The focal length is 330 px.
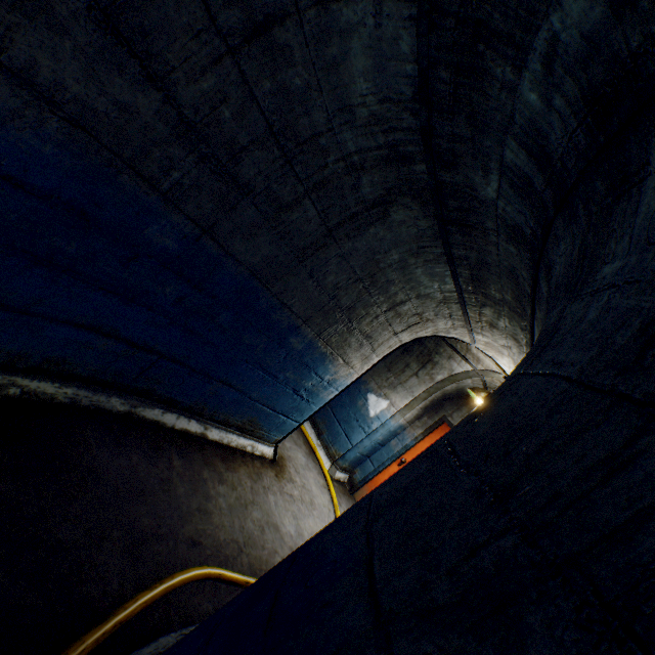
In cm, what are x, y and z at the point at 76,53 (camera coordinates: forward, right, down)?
(112, -86, -93)

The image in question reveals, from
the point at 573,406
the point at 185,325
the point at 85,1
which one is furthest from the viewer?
the point at 185,325

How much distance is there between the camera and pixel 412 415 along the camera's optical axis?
18.9 feet

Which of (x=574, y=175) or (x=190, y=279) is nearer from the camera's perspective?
(x=574, y=175)

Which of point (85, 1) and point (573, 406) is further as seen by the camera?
point (85, 1)

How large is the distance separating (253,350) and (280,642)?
241cm

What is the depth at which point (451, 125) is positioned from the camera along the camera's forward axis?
1.76 metres

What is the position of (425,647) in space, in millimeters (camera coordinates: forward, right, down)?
(562, 168, 549)

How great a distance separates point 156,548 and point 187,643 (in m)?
1.22

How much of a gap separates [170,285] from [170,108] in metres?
1.07

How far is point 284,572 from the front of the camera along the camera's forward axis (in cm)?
110

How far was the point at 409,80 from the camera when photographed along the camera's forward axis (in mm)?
1627

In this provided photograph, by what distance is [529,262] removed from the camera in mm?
1995

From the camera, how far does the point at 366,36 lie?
148 centimetres

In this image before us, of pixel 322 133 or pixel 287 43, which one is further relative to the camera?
pixel 322 133

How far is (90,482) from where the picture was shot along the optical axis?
6.88 feet

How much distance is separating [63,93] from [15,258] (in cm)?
81

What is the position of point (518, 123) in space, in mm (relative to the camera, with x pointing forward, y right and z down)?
(1467, 855, -914)

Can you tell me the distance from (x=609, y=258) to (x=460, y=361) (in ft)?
14.5

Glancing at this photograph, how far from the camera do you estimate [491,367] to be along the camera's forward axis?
457 centimetres

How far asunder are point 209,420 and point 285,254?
195cm

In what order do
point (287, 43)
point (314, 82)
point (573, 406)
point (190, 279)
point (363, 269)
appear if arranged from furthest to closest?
point (363, 269) > point (190, 279) > point (314, 82) > point (287, 43) > point (573, 406)

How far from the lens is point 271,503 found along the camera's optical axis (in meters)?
3.63
